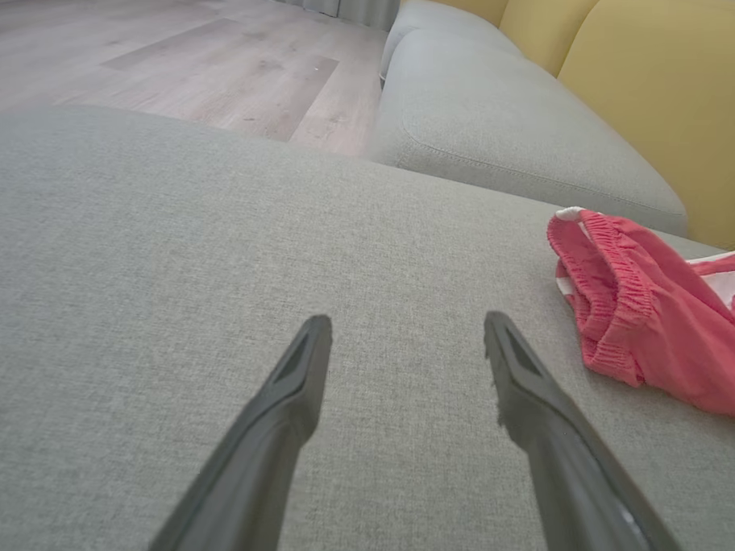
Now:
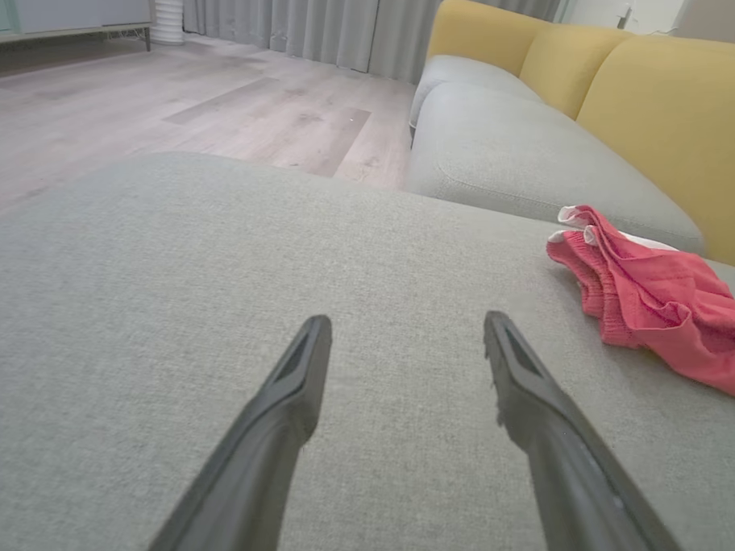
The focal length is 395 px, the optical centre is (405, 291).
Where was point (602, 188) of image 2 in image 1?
[583, 156]
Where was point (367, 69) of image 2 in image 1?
[337, 13]
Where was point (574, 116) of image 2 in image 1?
[555, 72]
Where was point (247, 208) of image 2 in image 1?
[139, 182]
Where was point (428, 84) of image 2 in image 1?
[400, 32]
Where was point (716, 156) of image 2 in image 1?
[705, 123]
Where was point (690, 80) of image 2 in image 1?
[681, 37]
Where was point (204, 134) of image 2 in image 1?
[147, 82]
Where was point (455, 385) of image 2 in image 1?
[389, 442]
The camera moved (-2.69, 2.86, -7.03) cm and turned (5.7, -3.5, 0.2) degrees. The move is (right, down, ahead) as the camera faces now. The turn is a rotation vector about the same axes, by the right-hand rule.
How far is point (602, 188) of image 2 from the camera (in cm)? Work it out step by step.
Match in image 1: (583, 156)
Lens distortion: small
Without the rotation = (583, 156) rotated by (-5.7, 3.5, -0.2) degrees = (607, 195)
Disparity in y = 195 - 188 = 7 px, too small to triangulate
Depth by eye ≈ 75.1 cm
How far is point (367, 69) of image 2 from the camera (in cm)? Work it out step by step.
Match in image 1: (337, 13)
Lens distortion: small
Without the rotation = (337, 13) rotated by (-5.7, 3.5, -0.2) degrees = (364, 70)
Disparity in x = 364 - 367 = -3 px, too small to triangulate
Depth by eye ≈ 350.2 cm
